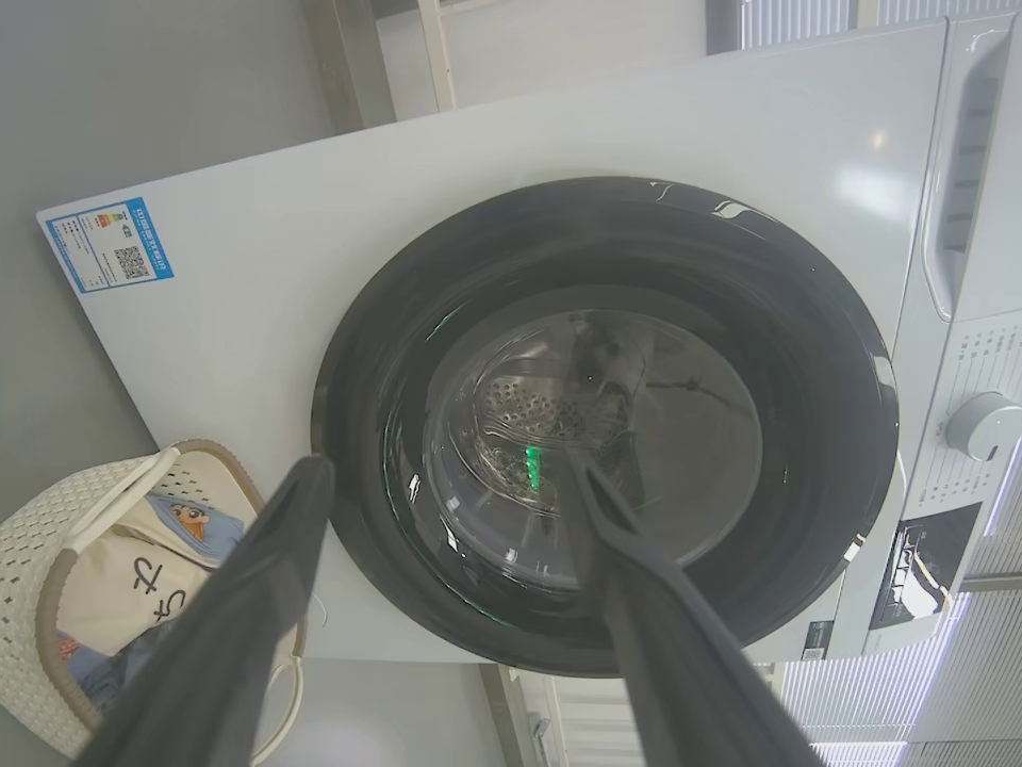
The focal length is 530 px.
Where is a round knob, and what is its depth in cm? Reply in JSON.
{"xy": [981, 426], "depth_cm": 42.3}
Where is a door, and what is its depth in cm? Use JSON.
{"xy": [608, 234], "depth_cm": 35.8}
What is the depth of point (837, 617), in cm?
53.7
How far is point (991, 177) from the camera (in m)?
0.354
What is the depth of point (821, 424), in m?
0.398
